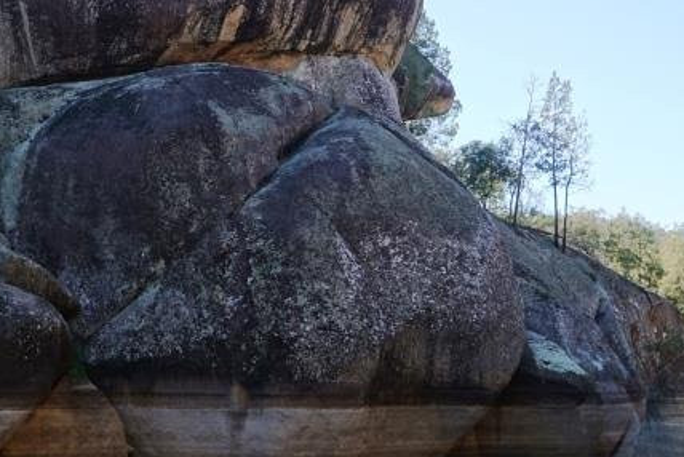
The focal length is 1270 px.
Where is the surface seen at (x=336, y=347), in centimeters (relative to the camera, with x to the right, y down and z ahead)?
(-8, 155, 1661)

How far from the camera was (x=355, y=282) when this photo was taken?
677 inches

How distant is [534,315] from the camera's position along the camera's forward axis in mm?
21432

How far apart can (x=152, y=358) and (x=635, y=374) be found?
1004cm

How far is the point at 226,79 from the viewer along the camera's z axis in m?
19.1

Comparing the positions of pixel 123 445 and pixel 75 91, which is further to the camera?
pixel 75 91

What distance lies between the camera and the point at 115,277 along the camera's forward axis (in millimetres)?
17580

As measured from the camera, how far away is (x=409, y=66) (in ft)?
109

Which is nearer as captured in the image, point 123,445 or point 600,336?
point 123,445

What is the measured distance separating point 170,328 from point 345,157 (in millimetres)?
3655

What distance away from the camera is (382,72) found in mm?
25997

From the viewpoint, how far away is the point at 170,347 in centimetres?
1662

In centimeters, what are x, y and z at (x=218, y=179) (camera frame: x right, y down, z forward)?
(-176, -69, 1786)

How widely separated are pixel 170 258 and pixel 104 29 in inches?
232

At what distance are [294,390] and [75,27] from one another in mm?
8575

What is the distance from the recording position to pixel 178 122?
1813 centimetres

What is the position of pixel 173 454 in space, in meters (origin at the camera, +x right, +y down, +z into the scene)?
(-2.24, 3.00, 16.66)

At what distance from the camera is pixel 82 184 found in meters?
18.1

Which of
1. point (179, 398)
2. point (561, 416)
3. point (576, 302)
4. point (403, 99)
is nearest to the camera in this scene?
point (179, 398)

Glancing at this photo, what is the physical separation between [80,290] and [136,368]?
1.71 metres

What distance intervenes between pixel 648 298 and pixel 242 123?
14106mm

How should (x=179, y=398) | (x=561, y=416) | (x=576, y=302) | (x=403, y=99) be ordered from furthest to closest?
1. (x=403, y=99)
2. (x=576, y=302)
3. (x=561, y=416)
4. (x=179, y=398)
